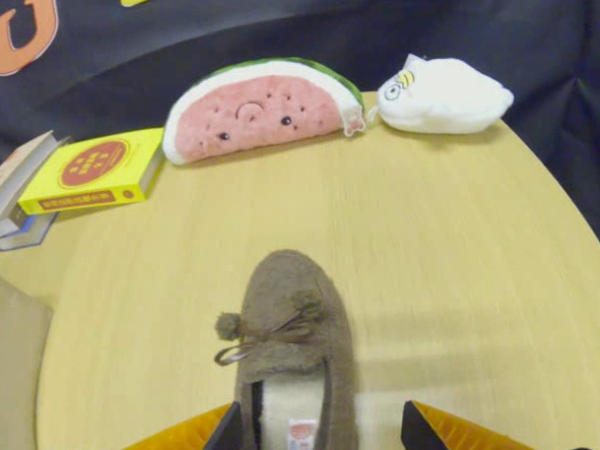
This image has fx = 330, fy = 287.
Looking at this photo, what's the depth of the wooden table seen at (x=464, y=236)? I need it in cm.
I'd estimate 31.3 cm.
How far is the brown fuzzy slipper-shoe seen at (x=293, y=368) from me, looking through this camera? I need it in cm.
The depth is 17.5 cm.
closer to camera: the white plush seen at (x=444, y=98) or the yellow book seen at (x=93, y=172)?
Should be the white plush.
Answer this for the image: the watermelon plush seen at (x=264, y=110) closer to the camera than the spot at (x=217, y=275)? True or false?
false
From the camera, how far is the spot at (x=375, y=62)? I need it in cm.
Looks like 65.4 cm.
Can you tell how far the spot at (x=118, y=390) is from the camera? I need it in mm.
Roughly 243 mm.
